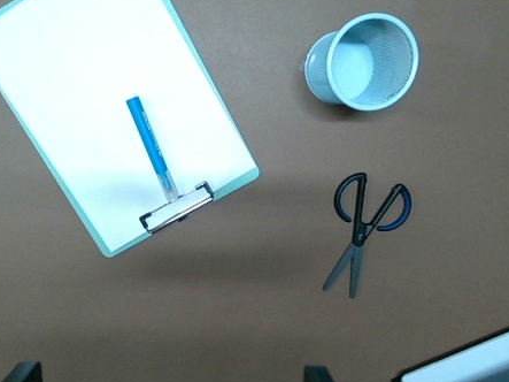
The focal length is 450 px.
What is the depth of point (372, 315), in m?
0.596
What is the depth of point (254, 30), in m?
0.510
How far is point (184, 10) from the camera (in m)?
0.503
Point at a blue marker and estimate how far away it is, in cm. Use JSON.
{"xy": [136, 106], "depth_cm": 51.0}
